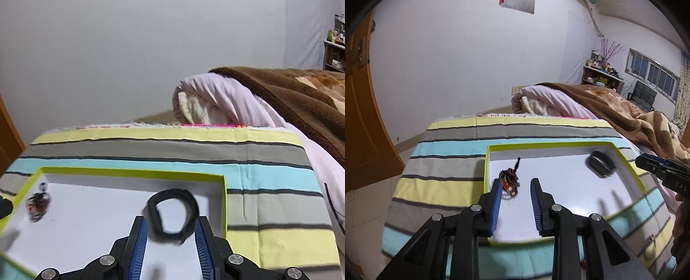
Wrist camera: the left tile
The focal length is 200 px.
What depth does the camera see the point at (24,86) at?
38.9 inches

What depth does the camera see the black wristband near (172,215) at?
8.2 inches

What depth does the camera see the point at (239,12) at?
45.0 inches

